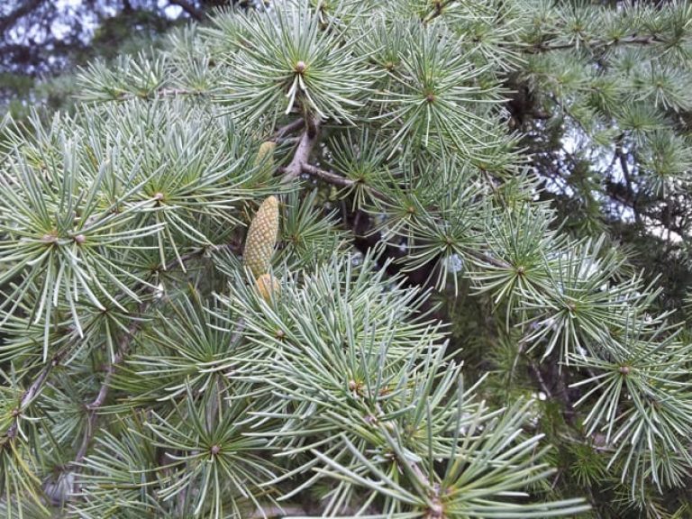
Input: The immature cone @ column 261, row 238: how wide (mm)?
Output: 15 mm
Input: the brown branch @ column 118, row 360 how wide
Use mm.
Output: 6 mm
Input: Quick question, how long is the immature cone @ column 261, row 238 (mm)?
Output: 43 mm
